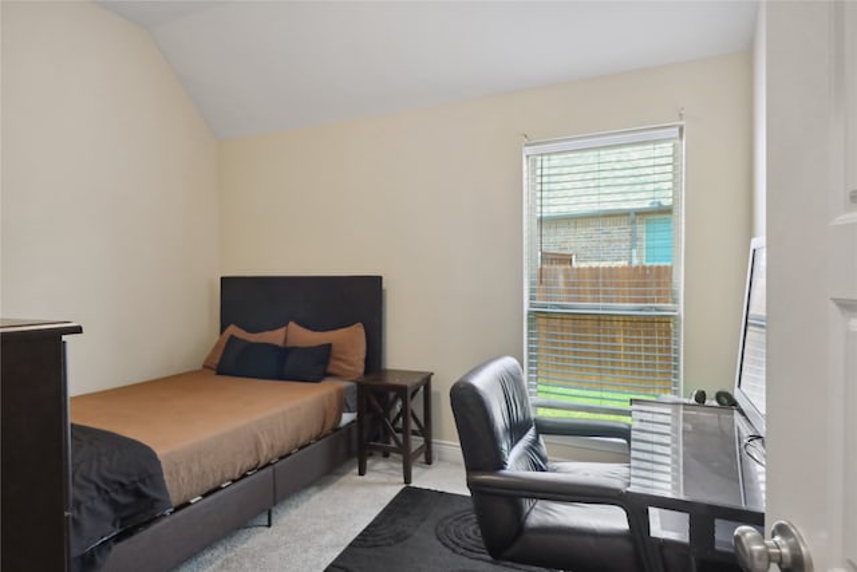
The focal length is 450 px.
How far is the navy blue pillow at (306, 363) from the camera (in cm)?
322.5
